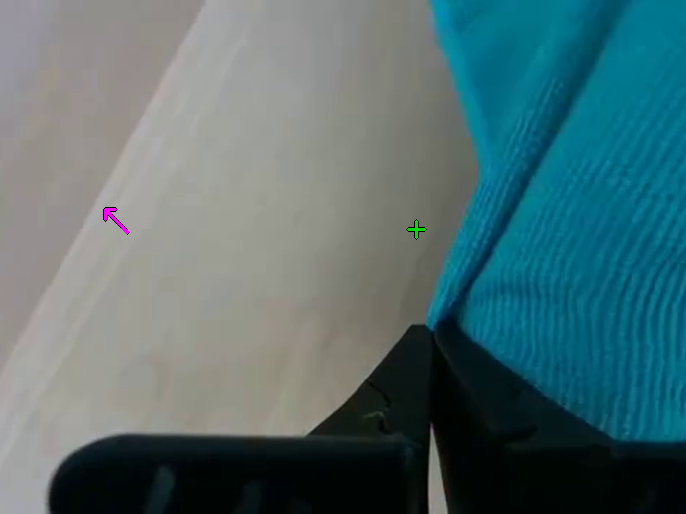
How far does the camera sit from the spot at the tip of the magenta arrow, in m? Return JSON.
{"value_m": 0.109}
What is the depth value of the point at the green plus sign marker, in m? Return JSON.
{"value_m": 0.105}
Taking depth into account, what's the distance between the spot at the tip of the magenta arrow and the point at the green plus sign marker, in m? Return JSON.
{"value_m": 0.070}
